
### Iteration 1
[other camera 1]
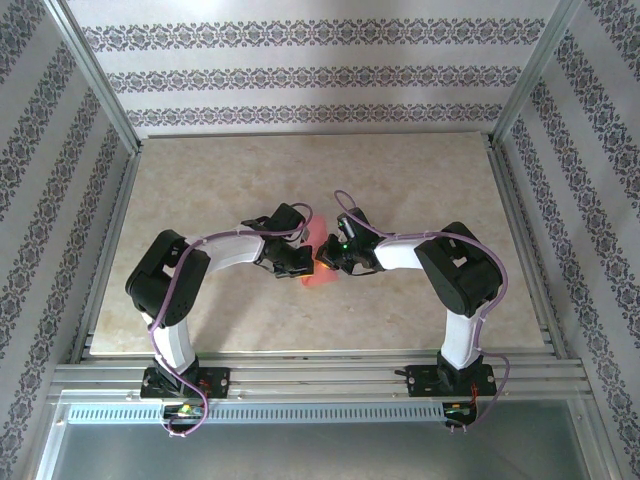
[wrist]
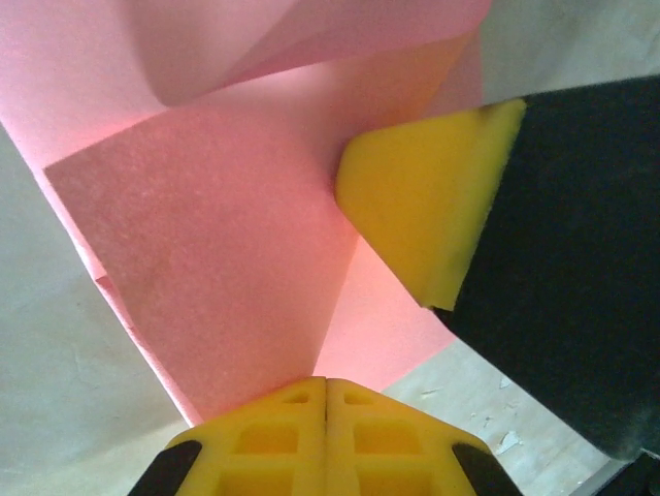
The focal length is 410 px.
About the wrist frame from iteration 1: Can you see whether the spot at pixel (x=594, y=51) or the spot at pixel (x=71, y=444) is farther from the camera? The farther one is the spot at pixel (x=594, y=51).
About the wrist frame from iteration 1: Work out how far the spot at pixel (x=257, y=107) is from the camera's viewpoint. 7.7 centimetres, roughly.

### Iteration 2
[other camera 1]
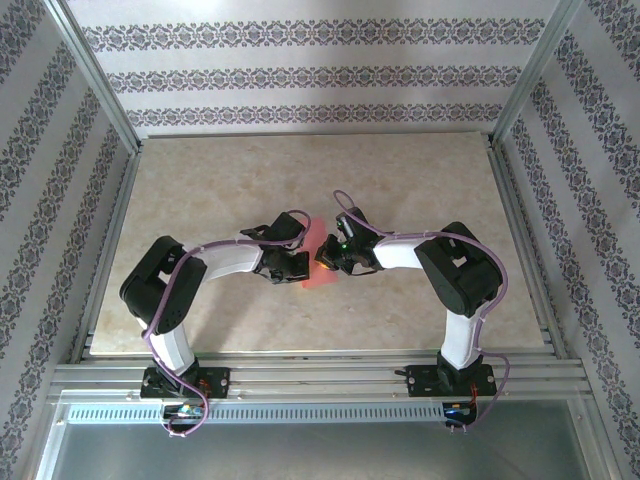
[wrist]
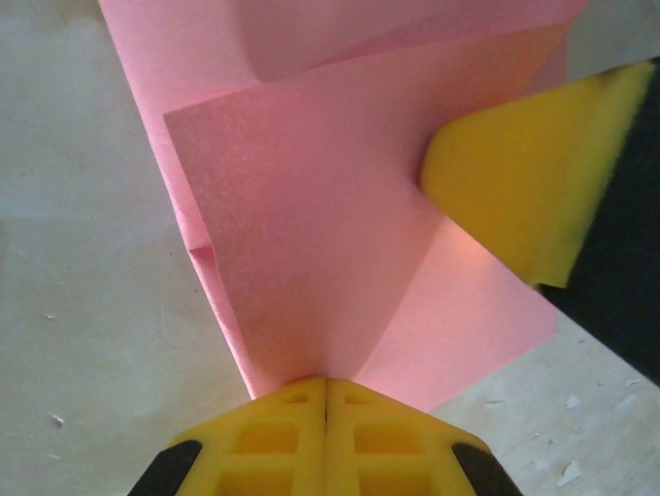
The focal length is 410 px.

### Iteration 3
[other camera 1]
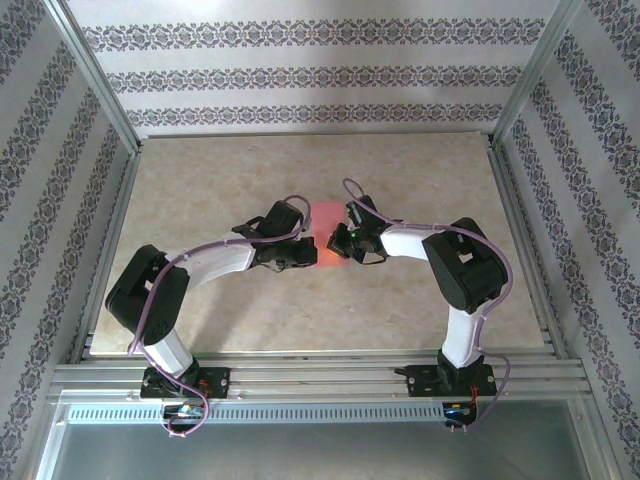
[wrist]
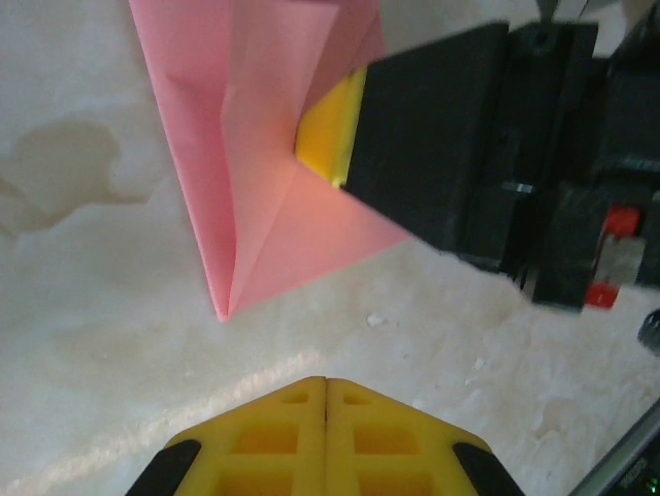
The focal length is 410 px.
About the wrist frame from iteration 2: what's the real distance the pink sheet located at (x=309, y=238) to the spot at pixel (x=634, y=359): Somewhere around 5.6 centimetres.
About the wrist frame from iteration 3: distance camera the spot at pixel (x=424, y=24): The camera is 17.7 centimetres from the spot at pixel (x=424, y=24).
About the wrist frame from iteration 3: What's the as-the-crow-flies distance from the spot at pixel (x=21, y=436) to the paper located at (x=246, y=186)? My estimate is 9.9 centimetres.
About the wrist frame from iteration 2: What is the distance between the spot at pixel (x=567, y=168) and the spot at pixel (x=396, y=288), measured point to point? approx 4.6 centimetres
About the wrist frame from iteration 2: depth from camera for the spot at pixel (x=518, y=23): It's roughly 8.9 centimetres from the lens.
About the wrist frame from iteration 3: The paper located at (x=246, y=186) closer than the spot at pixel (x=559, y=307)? no
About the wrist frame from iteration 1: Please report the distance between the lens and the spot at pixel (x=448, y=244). The camera is 6.3 centimetres from the spot at pixel (x=448, y=244).
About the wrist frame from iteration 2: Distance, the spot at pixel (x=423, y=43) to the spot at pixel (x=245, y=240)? My estimate is 5.2 centimetres.
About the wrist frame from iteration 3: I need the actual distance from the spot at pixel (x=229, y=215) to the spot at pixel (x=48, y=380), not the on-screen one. Close to 7.2 centimetres.
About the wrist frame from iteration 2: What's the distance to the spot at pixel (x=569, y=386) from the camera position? It's 14.9 centimetres away.
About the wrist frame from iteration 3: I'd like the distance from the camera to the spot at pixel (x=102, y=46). Estimated at 11.4 centimetres.
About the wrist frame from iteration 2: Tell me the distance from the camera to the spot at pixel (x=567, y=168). The depth is 6.1 centimetres.
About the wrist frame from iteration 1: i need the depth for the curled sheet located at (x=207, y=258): The curled sheet located at (x=207, y=258) sits about 8.2 centimetres away.
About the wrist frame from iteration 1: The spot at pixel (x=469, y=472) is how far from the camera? About 5.6 centimetres.
